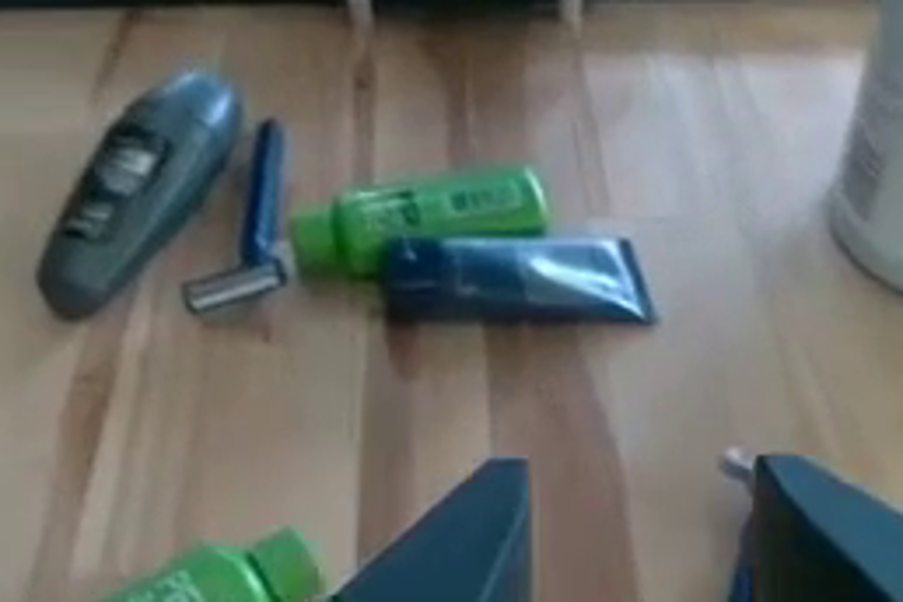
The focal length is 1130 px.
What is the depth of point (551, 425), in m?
0.389
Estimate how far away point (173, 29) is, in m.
0.551
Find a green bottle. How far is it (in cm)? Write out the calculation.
Pixel: (484, 201)
Edges: (292, 245), (543, 199)
Apparent span = sqrt((543 - 292)^2 + (245 - 199)^2) = 255 px
Physical span ≈ 9.8 cm
Distance from the camera = focal length * physical span / apparent span = 1130 * 9.8 / 255 = 43.4 cm
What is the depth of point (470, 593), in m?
0.074
